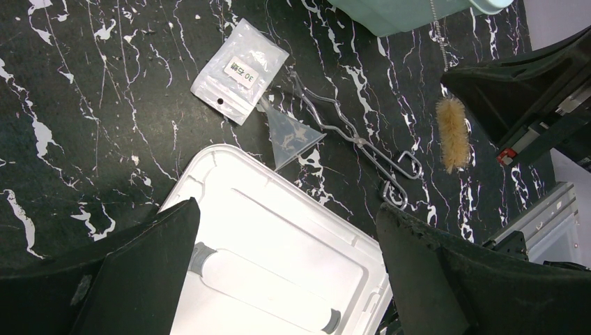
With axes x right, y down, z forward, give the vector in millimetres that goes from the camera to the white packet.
(-57, -83, 289)
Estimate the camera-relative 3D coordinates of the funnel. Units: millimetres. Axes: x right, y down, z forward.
(5, -36, 331)
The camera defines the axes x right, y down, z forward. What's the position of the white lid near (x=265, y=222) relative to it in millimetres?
(-25, 55, 316)
